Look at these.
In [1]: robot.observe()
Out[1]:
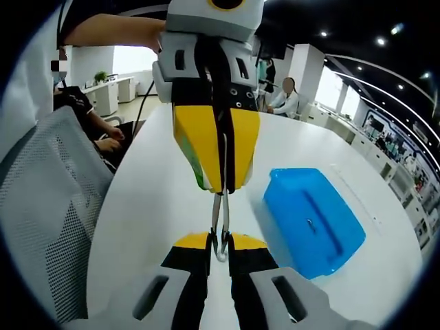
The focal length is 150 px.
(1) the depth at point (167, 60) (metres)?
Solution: 0.07
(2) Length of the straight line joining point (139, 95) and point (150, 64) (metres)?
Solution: 1.00
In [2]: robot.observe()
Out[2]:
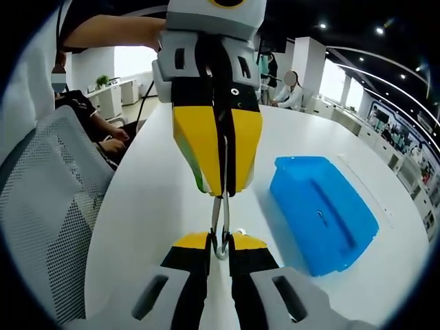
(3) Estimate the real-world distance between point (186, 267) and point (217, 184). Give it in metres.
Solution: 0.05
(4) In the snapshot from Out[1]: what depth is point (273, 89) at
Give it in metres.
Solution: 2.10
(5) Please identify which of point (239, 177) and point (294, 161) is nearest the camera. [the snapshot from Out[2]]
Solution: point (239, 177)
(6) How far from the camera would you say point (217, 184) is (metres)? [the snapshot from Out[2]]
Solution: 0.07
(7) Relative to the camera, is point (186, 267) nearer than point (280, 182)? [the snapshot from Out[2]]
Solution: Yes.
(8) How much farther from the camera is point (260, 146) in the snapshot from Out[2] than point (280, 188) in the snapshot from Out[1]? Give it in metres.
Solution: 0.14
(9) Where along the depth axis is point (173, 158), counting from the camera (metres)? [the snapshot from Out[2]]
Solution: 0.25
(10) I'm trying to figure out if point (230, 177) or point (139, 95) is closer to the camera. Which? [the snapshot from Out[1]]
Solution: point (230, 177)
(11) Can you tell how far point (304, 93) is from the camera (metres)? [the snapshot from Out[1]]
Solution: 3.26
